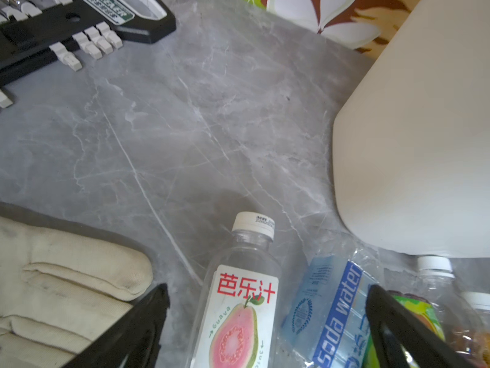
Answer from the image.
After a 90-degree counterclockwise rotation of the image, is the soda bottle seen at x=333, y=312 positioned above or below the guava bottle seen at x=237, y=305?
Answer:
Above.
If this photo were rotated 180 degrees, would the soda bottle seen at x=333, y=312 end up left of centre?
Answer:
Yes.
